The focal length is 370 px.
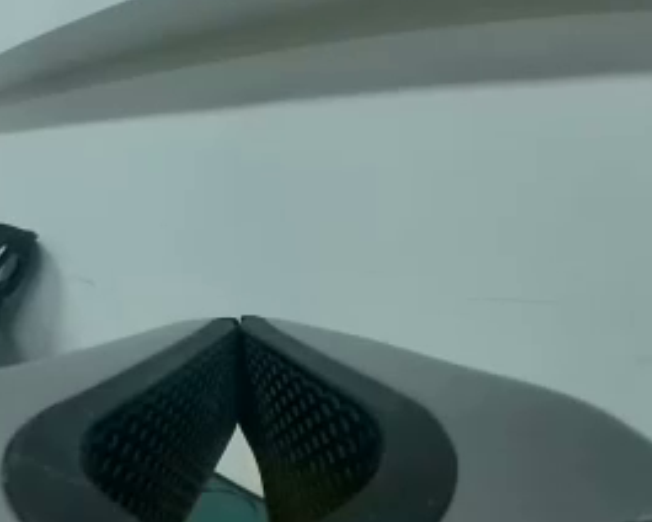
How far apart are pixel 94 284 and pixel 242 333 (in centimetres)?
69.8

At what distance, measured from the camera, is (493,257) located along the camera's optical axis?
0.481 metres

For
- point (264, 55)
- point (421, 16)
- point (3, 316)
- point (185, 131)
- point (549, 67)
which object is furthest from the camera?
point (3, 316)

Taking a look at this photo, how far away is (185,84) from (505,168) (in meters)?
0.559

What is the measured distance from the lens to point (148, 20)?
519 millimetres

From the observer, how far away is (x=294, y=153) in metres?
0.550

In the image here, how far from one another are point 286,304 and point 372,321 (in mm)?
123

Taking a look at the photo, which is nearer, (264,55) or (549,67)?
(549,67)

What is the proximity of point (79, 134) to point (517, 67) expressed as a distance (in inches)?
34.35

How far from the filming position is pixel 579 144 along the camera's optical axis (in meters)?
0.446

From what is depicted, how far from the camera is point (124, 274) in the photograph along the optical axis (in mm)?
641

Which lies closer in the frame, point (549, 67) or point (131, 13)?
point (549, 67)

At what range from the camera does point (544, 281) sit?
465 mm

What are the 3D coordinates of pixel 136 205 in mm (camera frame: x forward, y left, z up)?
(636, 353, 90)

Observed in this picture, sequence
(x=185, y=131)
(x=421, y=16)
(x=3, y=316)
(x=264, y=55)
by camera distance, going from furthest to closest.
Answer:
(x=3, y=316) > (x=185, y=131) > (x=264, y=55) > (x=421, y=16)

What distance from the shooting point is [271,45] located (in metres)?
0.558

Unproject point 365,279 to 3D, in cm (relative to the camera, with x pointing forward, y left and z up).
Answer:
(52.4, -5.3, -2.5)

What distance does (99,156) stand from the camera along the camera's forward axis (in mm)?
670

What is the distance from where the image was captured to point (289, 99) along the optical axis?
55.1 centimetres

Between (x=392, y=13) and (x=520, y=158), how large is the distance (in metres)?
0.291

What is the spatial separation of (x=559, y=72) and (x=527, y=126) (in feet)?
0.306

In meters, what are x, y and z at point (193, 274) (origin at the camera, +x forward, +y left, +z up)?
(0.598, 0.215, -0.029)

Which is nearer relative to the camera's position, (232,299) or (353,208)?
(353,208)
